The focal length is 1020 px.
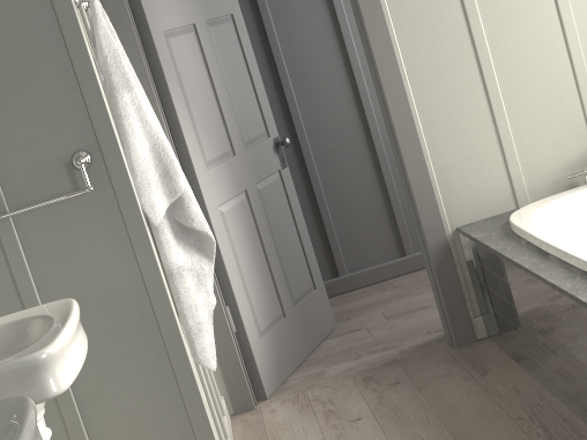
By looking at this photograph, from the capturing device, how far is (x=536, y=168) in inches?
162

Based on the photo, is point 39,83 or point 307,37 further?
point 307,37

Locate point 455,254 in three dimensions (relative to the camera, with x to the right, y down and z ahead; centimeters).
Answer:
(63, 14, 411)

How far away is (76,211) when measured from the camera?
291 centimetres

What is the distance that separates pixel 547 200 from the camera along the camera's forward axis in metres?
3.96

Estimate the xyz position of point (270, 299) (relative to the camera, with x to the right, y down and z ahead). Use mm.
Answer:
(-98, 339, 4353)

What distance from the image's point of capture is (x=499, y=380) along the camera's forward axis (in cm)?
371

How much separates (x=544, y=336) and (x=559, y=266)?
0.26m

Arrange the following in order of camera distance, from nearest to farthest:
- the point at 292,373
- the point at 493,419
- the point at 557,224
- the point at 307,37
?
the point at 493,419
the point at 557,224
the point at 292,373
the point at 307,37

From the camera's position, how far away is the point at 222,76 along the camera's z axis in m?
4.35

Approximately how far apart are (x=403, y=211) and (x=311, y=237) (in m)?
0.50

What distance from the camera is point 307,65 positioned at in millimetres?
5246

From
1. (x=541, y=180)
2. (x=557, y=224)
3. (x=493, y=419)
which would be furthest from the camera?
(x=541, y=180)

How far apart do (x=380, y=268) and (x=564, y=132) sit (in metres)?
1.57

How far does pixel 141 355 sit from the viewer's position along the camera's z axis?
118 inches

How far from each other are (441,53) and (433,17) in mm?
139

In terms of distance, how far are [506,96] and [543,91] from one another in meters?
0.14

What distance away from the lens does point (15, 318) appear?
2.64 metres

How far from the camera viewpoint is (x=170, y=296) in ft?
9.89

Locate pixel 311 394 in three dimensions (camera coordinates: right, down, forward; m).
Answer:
(0.07, 0.69, 4.09)

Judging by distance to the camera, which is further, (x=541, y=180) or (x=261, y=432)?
(x=541, y=180)

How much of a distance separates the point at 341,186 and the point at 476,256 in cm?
153

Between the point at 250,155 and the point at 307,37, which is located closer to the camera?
the point at 250,155
